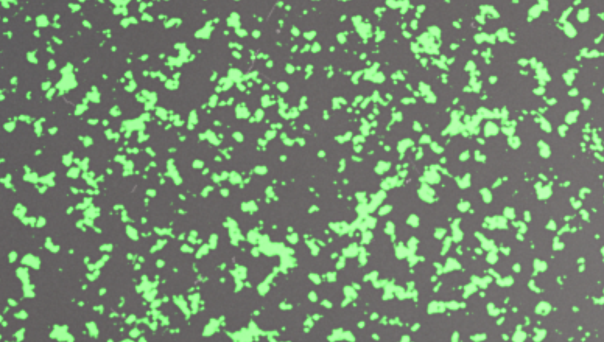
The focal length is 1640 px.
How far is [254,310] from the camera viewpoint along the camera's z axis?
1.383 ft

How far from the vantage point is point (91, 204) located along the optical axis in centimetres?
43.2

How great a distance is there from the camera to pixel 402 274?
425 millimetres

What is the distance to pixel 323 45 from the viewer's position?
44.8 centimetres

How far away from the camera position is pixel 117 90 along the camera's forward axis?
17.47 inches
